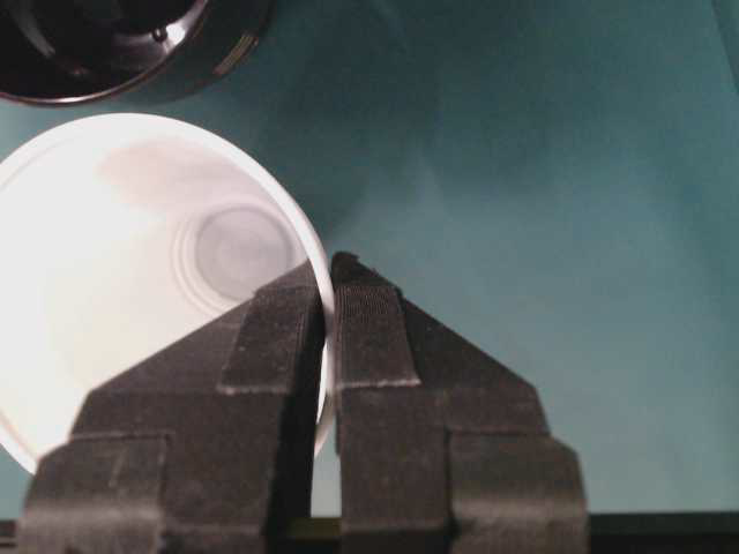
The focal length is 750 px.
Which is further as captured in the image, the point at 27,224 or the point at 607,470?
the point at 607,470

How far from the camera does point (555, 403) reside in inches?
8.84

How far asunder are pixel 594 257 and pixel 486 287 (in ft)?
0.102

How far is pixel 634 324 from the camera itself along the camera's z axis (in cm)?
21.7

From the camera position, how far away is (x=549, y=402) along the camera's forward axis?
22.5 centimetres

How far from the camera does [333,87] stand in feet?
0.664

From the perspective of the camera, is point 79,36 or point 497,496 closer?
point 497,496

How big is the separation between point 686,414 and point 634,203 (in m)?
0.067

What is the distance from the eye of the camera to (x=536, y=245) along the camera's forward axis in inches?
8.34

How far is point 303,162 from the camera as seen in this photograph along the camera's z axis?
0.207 m

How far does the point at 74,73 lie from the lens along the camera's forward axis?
0.609 ft

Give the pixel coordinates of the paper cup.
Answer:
(151, 255)

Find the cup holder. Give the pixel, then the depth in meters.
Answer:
(105,47), 0.194 meters

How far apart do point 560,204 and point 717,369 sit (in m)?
0.069

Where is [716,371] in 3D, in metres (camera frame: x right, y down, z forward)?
(0.103, 0.024, 0.220)

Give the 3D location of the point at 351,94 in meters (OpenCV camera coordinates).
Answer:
(-0.004, -0.052, 0.203)

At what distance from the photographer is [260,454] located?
86 millimetres

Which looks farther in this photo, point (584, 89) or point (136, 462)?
point (584, 89)
